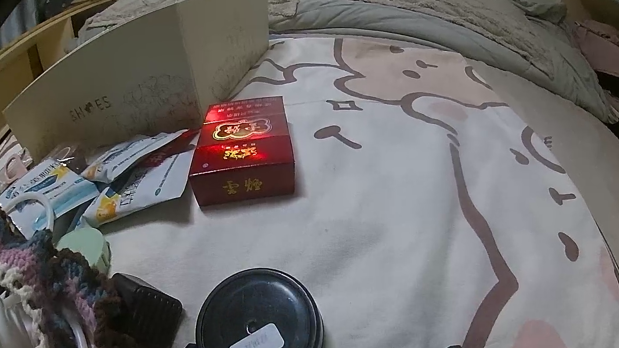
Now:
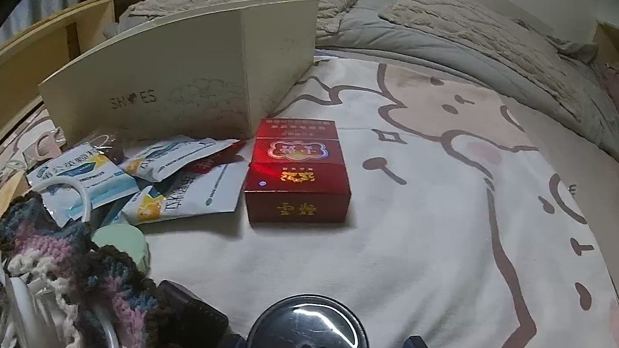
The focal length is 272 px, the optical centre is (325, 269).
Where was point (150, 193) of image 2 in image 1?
[106, 194]
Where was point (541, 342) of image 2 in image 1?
[524, 298]
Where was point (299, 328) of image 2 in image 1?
[245, 304]
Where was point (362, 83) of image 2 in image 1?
[318, 59]
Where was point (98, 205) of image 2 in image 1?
[61, 213]
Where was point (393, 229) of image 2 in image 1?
[347, 192]
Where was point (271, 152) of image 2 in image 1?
[216, 135]
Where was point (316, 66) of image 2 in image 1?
[271, 50]
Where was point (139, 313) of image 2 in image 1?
[93, 307]
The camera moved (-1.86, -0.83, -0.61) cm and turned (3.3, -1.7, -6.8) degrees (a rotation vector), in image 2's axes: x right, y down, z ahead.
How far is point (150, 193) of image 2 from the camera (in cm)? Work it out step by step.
Same point in image 1: (106, 194)
Lens distortion: too large to triangulate
Depth by eye: about 13.5 cm
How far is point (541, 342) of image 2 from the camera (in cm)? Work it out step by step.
Same point in image 1: (524, 298)
Lens distortion: too large to triangulate
Depth by eye: about 11.2 cm
